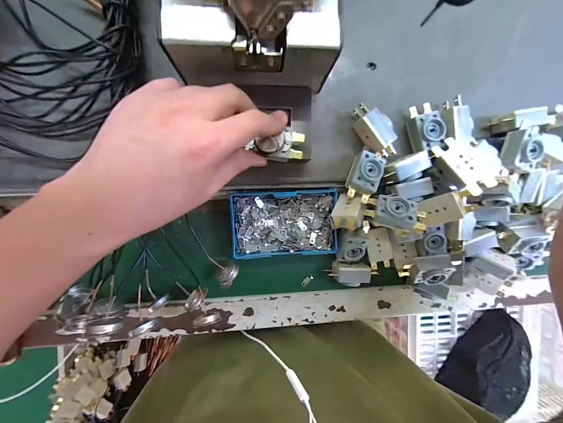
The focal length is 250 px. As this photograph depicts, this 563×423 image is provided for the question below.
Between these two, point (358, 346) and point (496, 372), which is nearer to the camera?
point (358, 346)

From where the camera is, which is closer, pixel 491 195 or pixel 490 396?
pixel 491 195

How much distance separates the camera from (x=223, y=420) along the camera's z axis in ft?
0.726

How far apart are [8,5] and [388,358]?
1.661 ft

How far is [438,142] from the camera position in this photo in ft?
0.822

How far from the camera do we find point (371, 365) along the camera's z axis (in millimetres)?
253

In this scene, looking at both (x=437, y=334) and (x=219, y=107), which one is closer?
(x=219, y=107)

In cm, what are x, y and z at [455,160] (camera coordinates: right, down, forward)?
(16.4, -4.9, 23.3)

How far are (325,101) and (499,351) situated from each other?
0.598m

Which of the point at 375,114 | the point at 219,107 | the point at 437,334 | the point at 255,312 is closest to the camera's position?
the point at 219,107

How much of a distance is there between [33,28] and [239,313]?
0.354m

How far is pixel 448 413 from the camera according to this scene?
20.5 centimetres

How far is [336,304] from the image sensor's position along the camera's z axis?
0.985ft

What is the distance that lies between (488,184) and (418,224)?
0.068 metres

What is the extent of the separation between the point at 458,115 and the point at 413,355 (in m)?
0.513

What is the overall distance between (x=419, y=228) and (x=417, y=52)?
0.189 m

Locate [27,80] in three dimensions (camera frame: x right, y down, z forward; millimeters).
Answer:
(-245, -127, 237)

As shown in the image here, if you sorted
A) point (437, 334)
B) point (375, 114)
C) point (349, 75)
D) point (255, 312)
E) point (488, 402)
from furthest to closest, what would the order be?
point (437, 334) > point (488, 402) > point (255, 312) > point (349, 75) > point (375, 114)

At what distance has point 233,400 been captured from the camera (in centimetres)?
24.6

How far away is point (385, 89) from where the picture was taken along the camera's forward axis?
265mm

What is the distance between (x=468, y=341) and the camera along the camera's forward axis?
1.706 ft

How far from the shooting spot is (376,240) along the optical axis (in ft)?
0.925

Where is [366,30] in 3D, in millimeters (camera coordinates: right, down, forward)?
(88, -189, 257)
